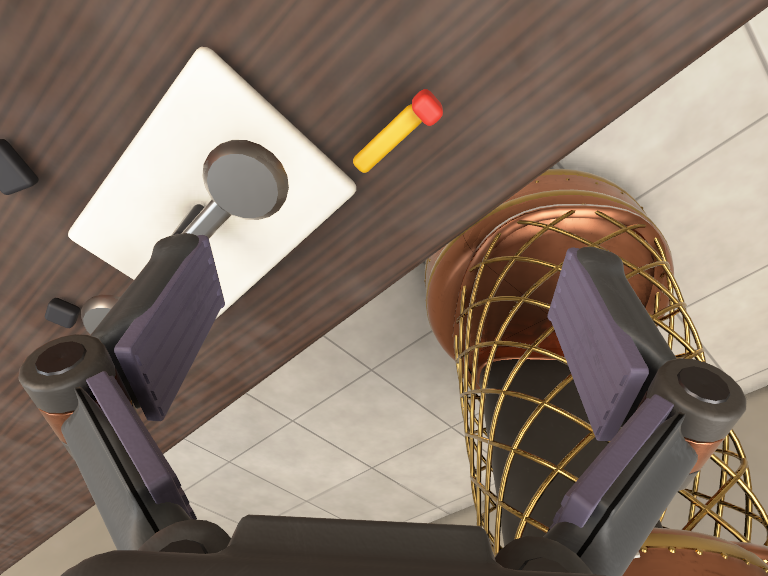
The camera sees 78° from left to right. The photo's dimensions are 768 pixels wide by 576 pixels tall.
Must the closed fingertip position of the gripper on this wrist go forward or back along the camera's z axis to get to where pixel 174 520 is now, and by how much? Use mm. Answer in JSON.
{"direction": "back", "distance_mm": 60}

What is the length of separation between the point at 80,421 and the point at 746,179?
4.423ft

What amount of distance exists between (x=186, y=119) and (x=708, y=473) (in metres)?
1.757

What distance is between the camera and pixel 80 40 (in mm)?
268

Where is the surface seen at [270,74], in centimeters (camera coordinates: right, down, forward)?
(-6.6, -12.3, 27.5)

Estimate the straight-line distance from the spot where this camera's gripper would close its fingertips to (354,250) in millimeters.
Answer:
214

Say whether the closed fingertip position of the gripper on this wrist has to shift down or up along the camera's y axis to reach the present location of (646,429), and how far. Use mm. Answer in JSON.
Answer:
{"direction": "down", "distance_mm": 28}

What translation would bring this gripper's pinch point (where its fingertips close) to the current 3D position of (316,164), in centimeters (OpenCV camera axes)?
(-4.2, -7.3, 15.9)

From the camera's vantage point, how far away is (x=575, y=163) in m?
1.070

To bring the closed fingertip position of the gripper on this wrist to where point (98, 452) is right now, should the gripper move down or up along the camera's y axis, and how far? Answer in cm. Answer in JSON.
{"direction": "down", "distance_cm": 3.3}

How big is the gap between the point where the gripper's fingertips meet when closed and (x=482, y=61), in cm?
18.7

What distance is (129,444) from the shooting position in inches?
3.10

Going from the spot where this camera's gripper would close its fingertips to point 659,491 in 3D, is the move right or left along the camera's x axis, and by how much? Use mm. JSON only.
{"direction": "right", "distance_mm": 46}

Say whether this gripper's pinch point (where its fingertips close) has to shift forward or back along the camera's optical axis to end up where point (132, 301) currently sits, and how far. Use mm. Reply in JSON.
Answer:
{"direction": "back", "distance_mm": 30}

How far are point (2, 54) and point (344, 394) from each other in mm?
1416

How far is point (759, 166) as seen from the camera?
41.62 inches

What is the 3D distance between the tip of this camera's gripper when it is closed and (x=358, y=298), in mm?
241

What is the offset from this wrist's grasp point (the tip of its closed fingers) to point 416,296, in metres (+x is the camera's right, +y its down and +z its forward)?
(0.090, 0.027, 1.189)

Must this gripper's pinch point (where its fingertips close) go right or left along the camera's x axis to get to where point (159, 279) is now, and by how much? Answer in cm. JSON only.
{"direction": "left", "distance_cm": 5.3}

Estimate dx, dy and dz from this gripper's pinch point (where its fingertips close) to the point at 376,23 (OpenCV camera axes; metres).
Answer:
(-0.005, -0.139, 0.120)
